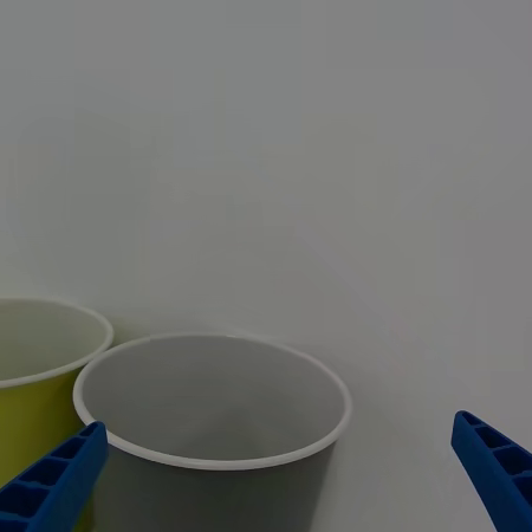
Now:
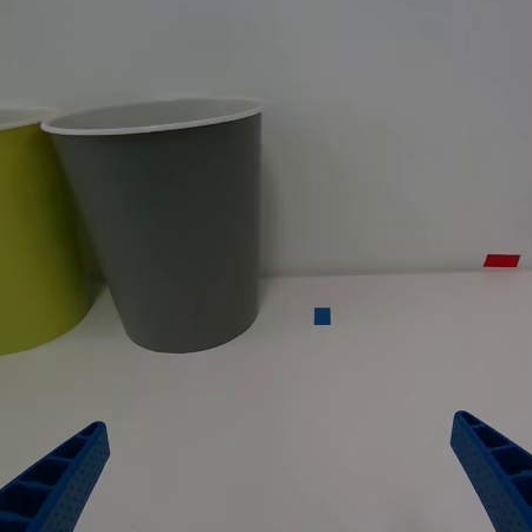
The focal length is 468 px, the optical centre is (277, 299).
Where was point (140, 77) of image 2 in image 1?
[209, 307]
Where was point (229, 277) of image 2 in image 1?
out of view
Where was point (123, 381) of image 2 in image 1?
out of view
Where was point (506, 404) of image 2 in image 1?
out of view
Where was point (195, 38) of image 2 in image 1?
[281, 284]
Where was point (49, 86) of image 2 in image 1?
[108, 293]
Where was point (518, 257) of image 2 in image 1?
out of view
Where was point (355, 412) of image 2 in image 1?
out of view
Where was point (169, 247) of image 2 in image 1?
out of view
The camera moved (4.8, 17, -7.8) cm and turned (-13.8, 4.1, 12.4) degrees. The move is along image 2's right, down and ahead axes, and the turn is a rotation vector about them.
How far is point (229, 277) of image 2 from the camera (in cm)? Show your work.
In image 1: out of view, so can't triangulate
Depth ≈ 47.1 cm
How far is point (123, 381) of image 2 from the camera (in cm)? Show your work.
In image 1: out of view, so can't triangulate
Depth ≈ 45.5 cm
